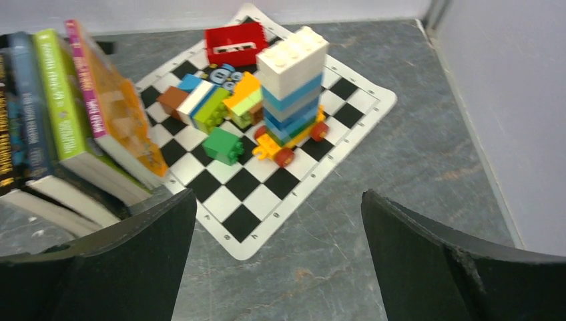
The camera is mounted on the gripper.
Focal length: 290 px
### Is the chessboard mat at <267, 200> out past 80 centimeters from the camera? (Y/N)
N

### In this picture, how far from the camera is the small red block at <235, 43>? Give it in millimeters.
508 millimeters

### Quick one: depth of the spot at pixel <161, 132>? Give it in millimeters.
428 millimeters

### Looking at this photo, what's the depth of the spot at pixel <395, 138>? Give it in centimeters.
41.7 centimeters

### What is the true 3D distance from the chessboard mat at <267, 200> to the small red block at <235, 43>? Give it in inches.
11.7 inches

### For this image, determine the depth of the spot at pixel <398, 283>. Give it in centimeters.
10.3 centimeters

